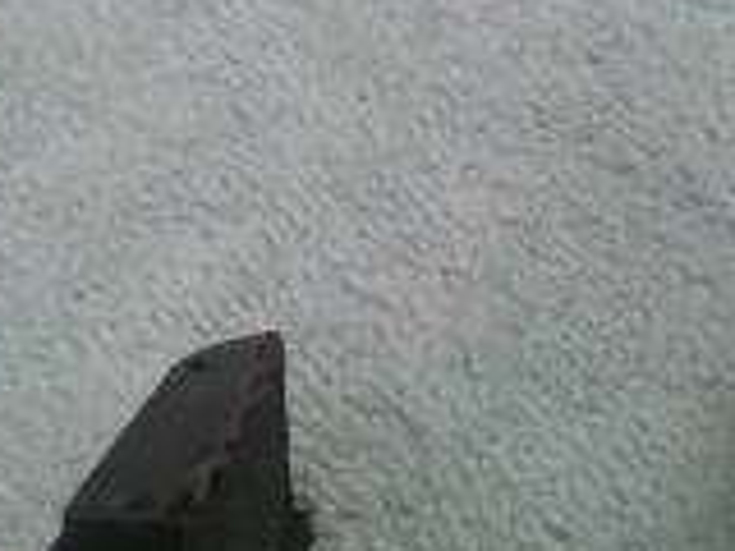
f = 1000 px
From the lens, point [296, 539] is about 0.09 m away.
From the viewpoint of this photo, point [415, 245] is 0.12 m away.
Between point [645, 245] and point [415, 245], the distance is 0.03 m.
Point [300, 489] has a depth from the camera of 0.10 m.
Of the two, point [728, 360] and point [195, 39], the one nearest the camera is point [728, 360].
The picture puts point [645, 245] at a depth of 0.11 m.
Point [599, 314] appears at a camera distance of 0.11 m.
